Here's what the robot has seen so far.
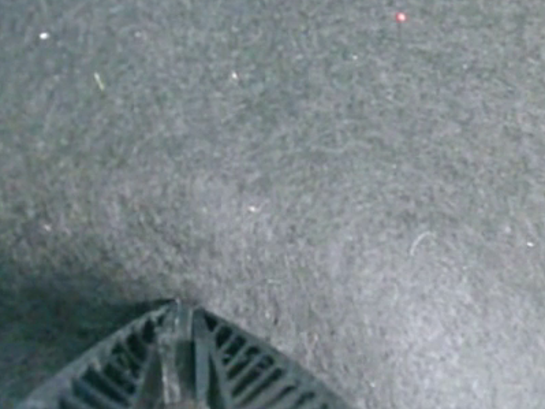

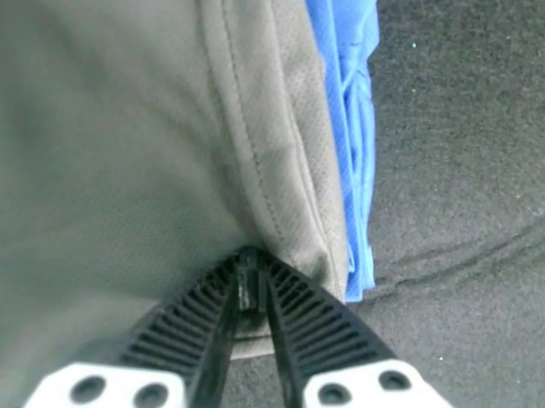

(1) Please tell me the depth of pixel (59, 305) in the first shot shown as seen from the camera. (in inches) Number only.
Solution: 5.2
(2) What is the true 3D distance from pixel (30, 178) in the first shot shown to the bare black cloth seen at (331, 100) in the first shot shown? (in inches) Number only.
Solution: 2.8
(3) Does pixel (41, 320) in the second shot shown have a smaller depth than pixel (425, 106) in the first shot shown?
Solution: yes
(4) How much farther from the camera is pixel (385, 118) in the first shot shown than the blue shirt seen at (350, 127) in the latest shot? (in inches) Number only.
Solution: 0.9
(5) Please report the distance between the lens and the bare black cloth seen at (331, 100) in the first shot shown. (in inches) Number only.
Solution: 5.9
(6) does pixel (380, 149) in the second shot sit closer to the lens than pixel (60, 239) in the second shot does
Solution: no
